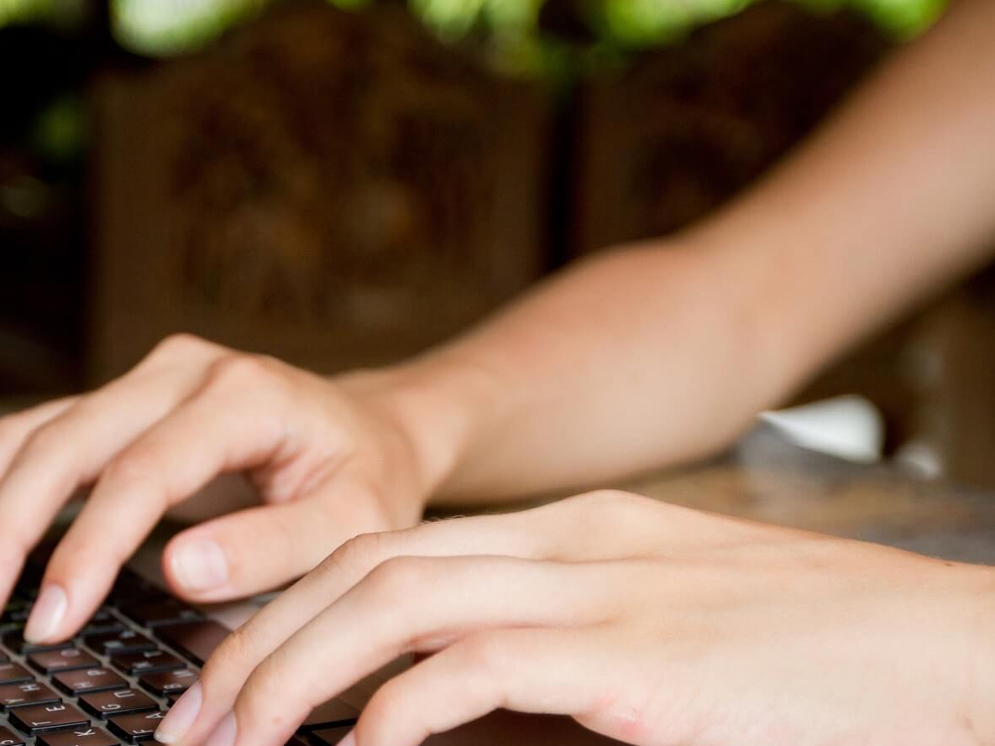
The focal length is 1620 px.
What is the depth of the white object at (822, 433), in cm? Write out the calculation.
Edge pixels: (761, 417), (884, 441)
True size ≈ 22.6 cm
Apparent size = √((884 - 761)² + (441 - 417)²) = 125 px
Distance from the camera = focal length × true size / apparent size = 1620 × 22.6 / 125 = 292.9 cm
